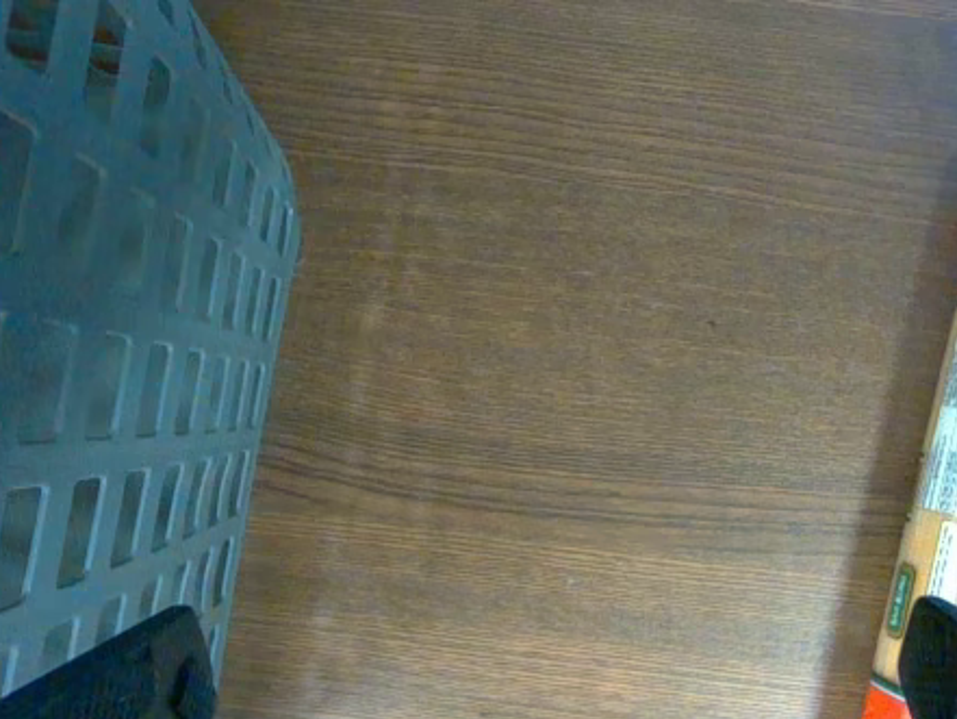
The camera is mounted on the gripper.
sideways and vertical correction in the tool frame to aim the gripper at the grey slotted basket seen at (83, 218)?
12.1cm to the left, 3.4cm up
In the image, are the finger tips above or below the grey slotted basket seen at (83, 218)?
below
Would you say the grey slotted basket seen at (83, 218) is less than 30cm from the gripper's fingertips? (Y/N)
Y
